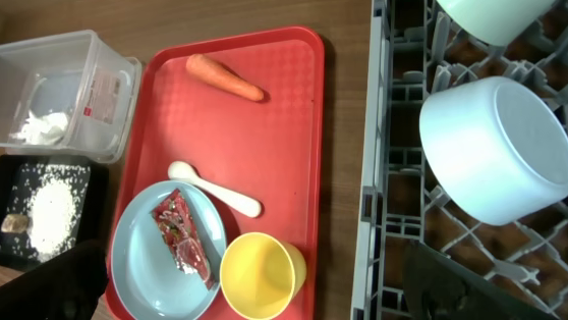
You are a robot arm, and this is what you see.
The red wrapper should sit in the middle of the final image. Trimming is not allowed, only adding canvas: which side, right or left?
Answer: Left.
Which side of the image centre is crowded by the red wrapper, left or right?
Answer: Left.
